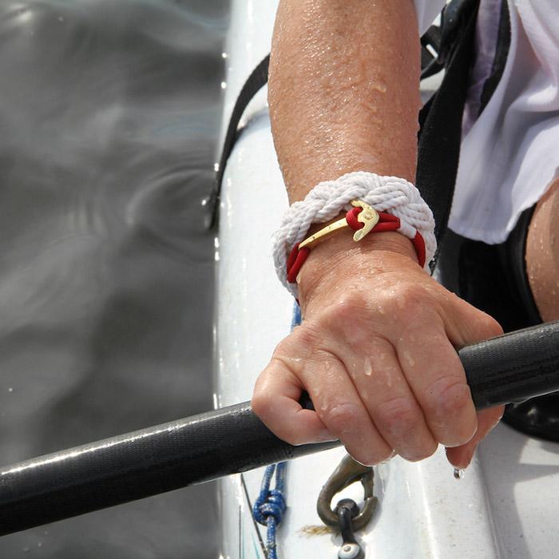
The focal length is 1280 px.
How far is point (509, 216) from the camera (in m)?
0.81
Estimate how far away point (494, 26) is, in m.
0.85
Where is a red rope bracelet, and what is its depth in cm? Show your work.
Pixel: (355, 225)
Edge pixels: (288, 257), (418, 231)
Size in pixels = √((418 − 288)² + (257 − 231)²) = 133 px
Real size ≈ 6.4 cm
Distance from the camera = focal length × real size ÷ size in pixels = 1280 × 6.4 ÷ 133 = 61.6 cm
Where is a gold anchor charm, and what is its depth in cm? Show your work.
Pixel: (341, 223)
Edge pixels: (299, 245), (377, 212)
Size in pixels = √((377 − 299)² + (245 − 212)²) = 85 px
Real size ≈ 4.0 cm
Distance from the camera = focal length × real size ÷ size in pixels = 1280 × 4.0 ÷ 85 = 60.2 cm
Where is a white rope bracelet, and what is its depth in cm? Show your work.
Pixel: (339, 200)
Edge pixels: (274, 233), (422, 200)
Size in pixels = √((422 − 274)² + (233 − 200)²) = 152 px
Real size ≈ 7.3 cm
Distance from the camera = focal length × real size ÷ size in pixels = 1280 × 7.3 ÷ 152 = 61.5 cm
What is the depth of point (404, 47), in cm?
68.6
